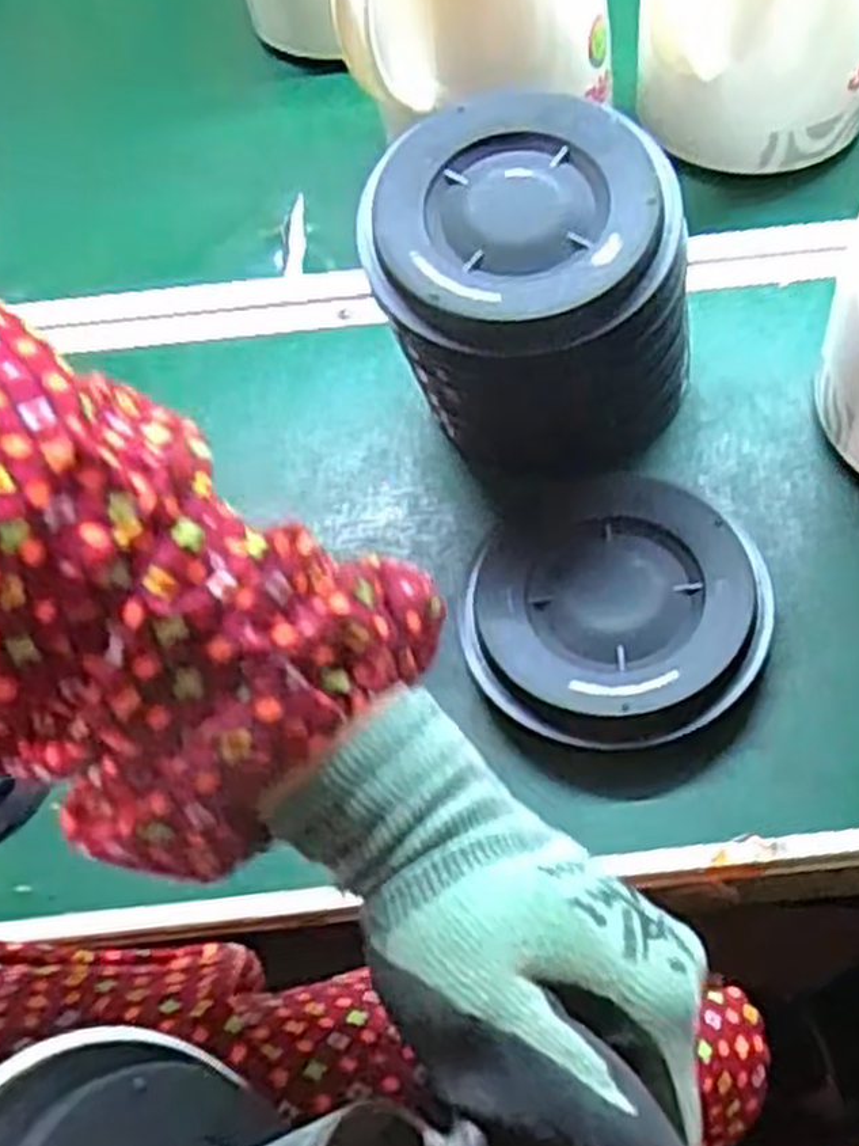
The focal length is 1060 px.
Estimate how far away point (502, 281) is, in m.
0.461
